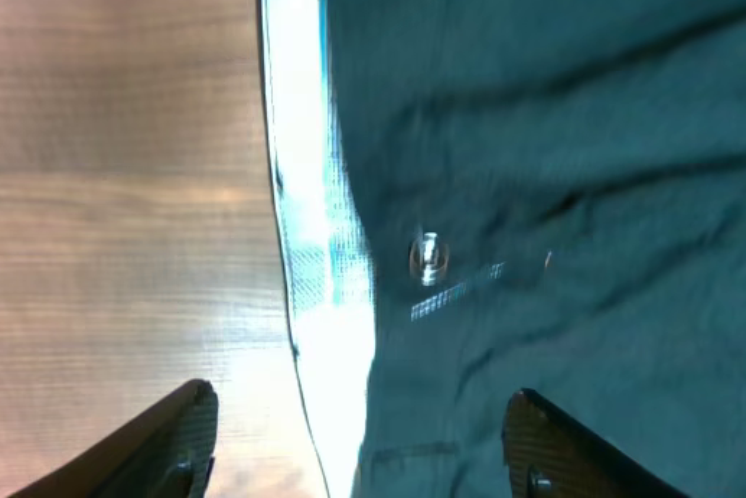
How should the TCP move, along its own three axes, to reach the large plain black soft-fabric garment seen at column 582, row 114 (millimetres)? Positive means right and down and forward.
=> (85, -36, 112)
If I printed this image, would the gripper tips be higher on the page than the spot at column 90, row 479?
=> yes
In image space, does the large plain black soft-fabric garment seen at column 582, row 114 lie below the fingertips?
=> no
